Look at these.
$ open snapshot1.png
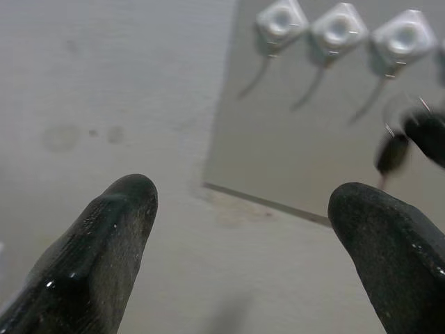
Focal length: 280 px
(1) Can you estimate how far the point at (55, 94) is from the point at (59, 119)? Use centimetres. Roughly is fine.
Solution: approximately 4 cm
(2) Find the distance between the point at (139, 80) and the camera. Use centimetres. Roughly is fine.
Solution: approximately 38 cm
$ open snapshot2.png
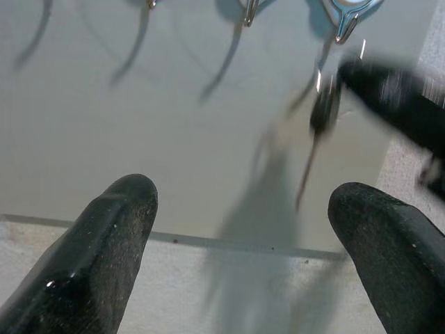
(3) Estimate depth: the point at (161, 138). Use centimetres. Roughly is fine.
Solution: approximately 21 cm
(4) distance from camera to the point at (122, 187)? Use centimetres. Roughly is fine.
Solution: approximately 9 cm
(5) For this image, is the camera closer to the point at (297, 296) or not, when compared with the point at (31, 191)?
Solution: no
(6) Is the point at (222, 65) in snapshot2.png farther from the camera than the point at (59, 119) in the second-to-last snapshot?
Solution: no
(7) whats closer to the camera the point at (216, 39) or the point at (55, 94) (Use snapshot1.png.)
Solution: the point at (216, 39)
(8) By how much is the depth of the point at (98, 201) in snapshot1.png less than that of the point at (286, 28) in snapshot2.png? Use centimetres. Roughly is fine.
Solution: 11 cm
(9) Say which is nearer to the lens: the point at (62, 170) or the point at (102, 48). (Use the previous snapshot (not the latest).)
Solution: the point at (102, 48)
